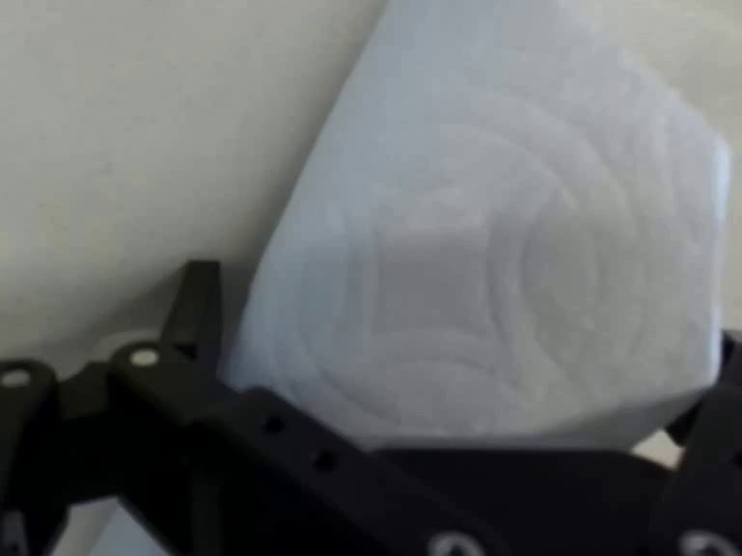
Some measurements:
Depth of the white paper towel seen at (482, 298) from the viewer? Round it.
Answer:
I'd estimate 5 in.
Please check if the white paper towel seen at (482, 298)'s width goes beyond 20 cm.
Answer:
No
